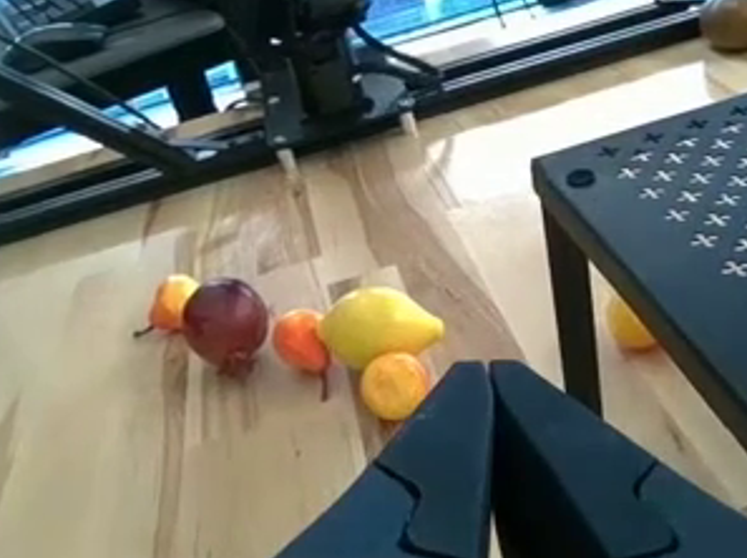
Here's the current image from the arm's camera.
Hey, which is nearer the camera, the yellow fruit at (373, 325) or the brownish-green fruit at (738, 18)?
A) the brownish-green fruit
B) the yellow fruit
B)

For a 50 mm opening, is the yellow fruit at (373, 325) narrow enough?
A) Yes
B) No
A)

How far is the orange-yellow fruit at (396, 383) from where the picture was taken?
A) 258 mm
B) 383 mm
B)

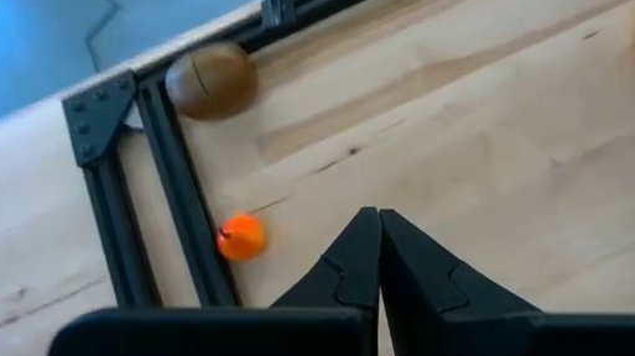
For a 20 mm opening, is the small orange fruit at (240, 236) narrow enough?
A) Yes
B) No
B)

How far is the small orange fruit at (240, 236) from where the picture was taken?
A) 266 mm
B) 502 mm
A)

